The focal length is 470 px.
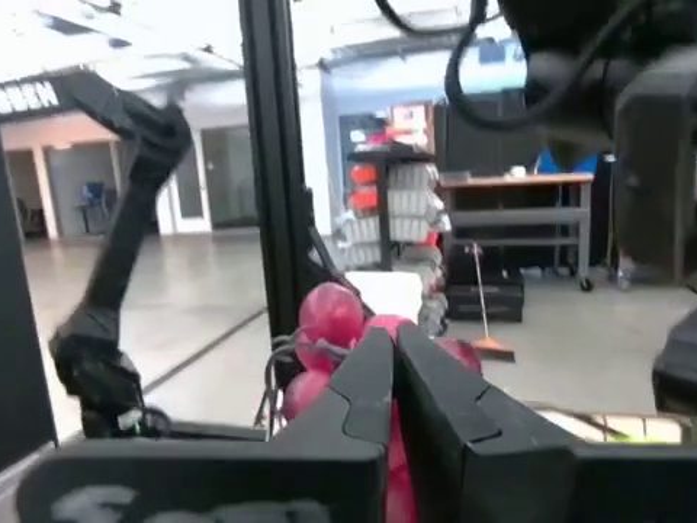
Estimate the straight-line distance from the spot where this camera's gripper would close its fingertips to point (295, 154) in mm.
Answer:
304

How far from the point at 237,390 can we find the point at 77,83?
2.22 meters

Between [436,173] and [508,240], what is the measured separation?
50.54 inches

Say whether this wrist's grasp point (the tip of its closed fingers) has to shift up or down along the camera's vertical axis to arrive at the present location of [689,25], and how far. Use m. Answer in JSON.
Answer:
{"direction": "up", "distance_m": 0.099}

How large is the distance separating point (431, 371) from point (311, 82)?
5036 mm

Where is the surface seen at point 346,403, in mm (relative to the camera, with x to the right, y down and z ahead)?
(0, 20, 68)

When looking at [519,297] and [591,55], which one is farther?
[519,297]

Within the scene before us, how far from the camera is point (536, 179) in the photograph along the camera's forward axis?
3.59 meters

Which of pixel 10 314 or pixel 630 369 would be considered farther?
pixel 630 369

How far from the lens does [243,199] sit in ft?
16.14

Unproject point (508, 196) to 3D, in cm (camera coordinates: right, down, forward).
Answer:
(126.3, -50.8, 370.3)

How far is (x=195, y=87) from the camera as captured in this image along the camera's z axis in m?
4.70

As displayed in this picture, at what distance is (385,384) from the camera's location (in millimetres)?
74

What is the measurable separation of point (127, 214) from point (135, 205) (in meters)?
0.01

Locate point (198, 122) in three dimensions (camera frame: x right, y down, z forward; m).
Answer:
(-1.532, -1.412, 4.750)

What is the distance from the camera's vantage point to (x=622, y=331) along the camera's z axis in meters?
2.87

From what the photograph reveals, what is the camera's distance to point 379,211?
229.4 cm

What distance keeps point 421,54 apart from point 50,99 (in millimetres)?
4838

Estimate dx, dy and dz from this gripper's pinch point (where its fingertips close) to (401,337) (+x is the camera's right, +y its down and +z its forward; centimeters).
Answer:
(0.2, -0.3, -1.3)

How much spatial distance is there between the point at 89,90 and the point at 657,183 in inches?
20.62

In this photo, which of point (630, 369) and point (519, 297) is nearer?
point (630, 369)

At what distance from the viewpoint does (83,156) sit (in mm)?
4577

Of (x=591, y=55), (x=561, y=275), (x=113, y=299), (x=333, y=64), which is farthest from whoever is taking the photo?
(x=333, y=64)

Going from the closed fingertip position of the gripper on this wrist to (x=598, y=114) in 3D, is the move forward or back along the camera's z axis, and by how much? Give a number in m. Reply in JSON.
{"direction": "forward", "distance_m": 0.092}

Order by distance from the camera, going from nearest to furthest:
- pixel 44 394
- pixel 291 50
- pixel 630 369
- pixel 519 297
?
pixel 291 50
pixel 44 394
pixel 630 369
pixel 519 297

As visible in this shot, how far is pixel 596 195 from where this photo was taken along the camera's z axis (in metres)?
3.61

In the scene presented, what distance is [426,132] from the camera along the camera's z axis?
109.65 inches
